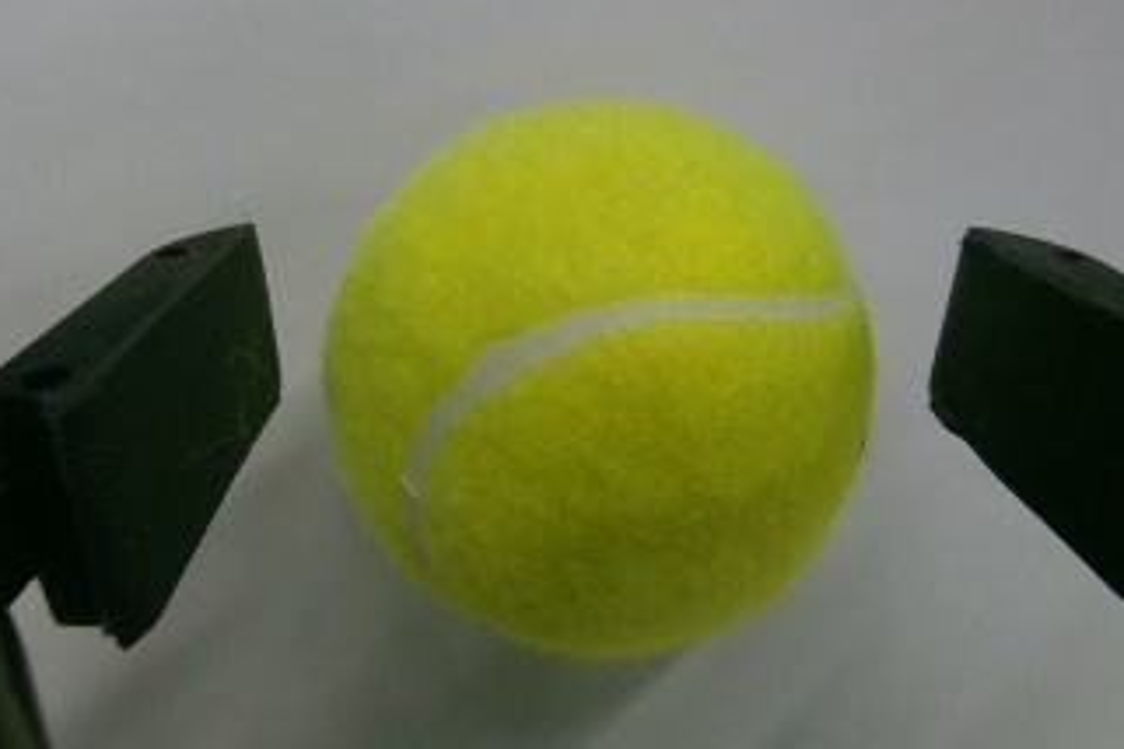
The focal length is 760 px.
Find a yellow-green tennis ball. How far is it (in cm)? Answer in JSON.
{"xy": [600, 341], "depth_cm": 6.6}
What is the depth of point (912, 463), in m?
0.135
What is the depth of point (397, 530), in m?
0.077
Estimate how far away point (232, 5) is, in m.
0.139
